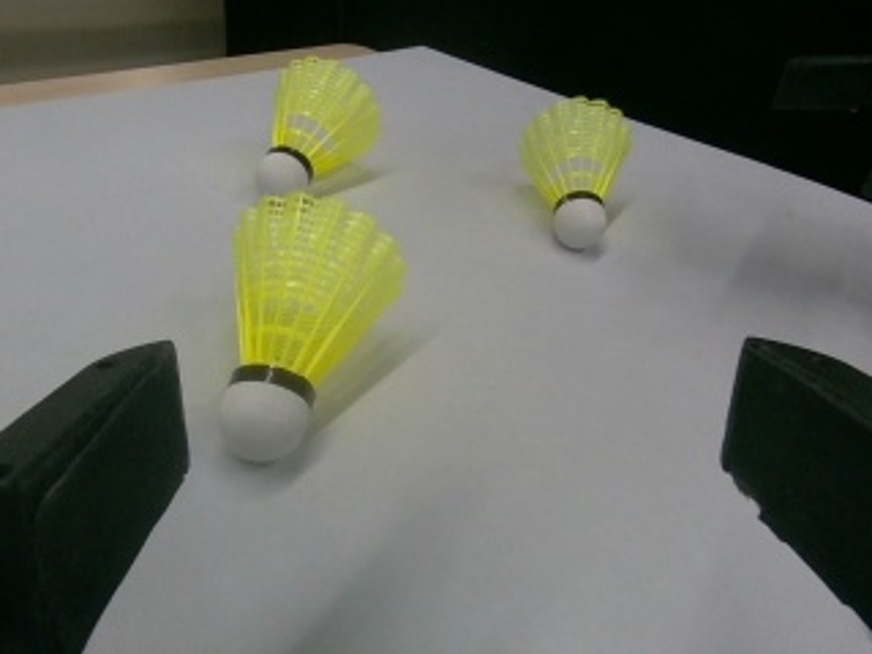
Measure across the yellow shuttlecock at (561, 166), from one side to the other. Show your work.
Real size ≈ 5.5 cm
Edges: (521, 155), (612, 182)
Size in the image = sqrt((612 - 521)^2 + (182 - 155)^2) = 95 px
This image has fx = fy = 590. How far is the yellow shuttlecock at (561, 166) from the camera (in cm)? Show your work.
Depth = focal length * real size / size in the image = 590 * 5.5 / 95 = 34.2 cm
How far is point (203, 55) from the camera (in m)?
1.487
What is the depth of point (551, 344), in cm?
25.1
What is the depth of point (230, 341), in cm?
22.4
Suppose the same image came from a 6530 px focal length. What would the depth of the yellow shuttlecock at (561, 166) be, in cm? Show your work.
Depth = focal length * real size / size in the image = 6530 * 5.5 / 95 = 378.1 cm
